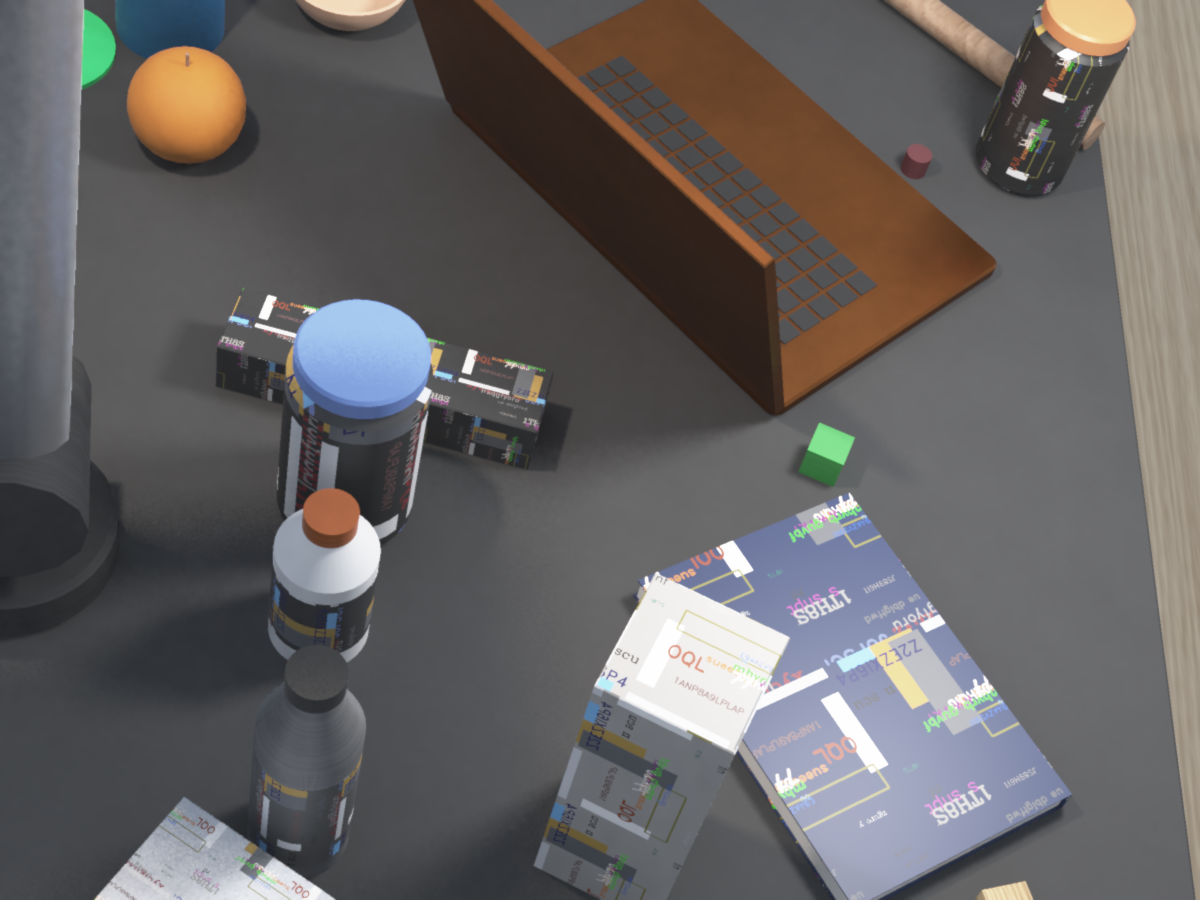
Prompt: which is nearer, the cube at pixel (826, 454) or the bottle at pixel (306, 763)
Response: the bottle

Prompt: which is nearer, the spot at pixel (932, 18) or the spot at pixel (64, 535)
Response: the spot at pixel (64, 535)

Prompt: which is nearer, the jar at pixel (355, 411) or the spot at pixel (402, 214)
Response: the jar at pixel (355, 411)

